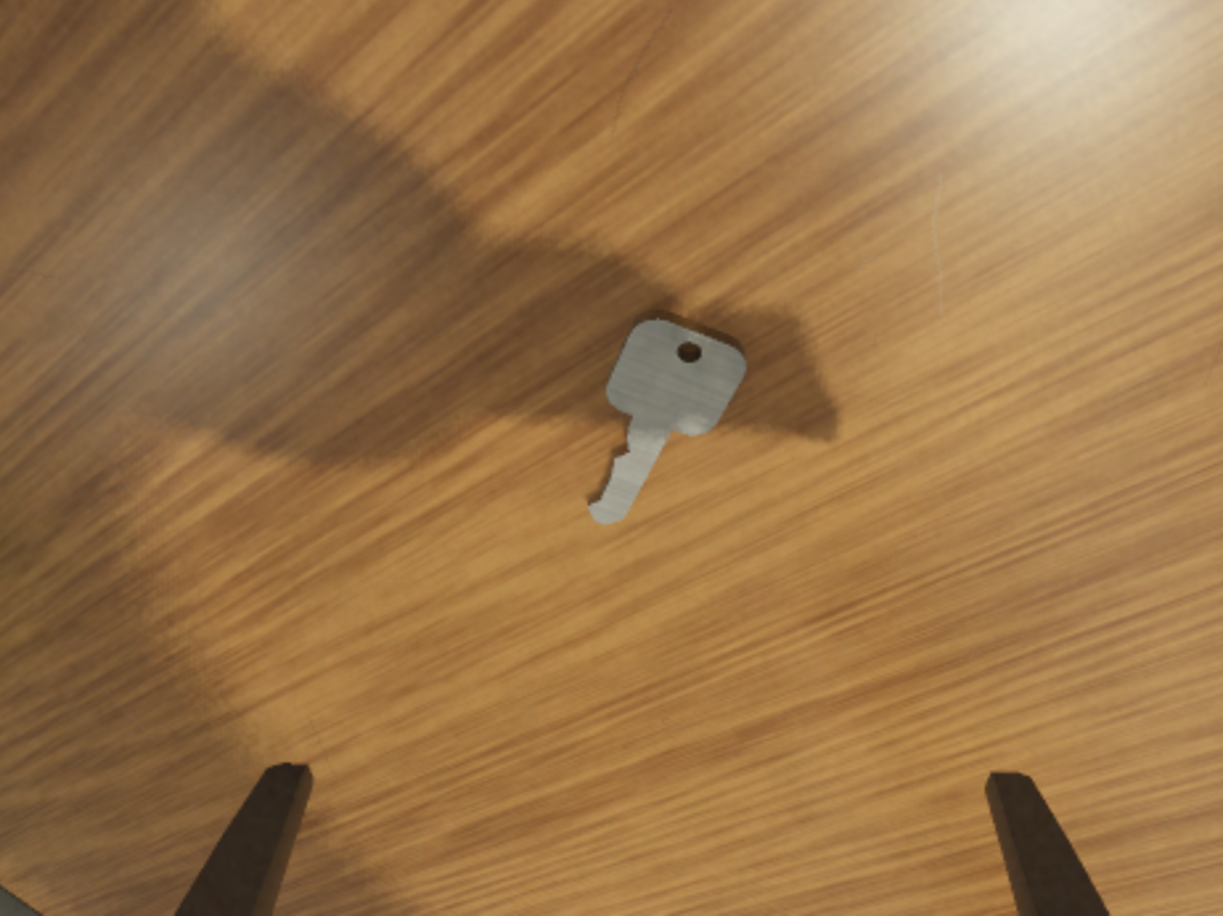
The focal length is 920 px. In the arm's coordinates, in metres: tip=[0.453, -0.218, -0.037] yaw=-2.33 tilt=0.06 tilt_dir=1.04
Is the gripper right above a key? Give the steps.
Key: pixel (665, 395)
Spot straight below the gripper: (679, 461)
Gap right in the image ≈ -0.002 m
Gap up in the image ≈ 0.017 m
Image right, in the arm's axes = (cos(yaw), sin(yaw)) = (cos(-2.33), sin(-2.33)) = (-0.688, -0.725)
Image up, in the arm's axes = (-sin(yaw), cos(yaw)) = (0.725, -0.688)
Move = gap right × image right + gap up × image up = -0.002 × (-0.688, -0.725) + 0.017 × (0.725, -0.688) = (0.014, -0.010) m
Target = tip + move = (0.453, -0.218) + (0.014, -0.010) = (0.467, -0.228) m
Distance to move = √(0.014² + (-0.010)²) = 0.017 m
Lined up (within 0.02 m)? 0.017 < 0.02, so yes
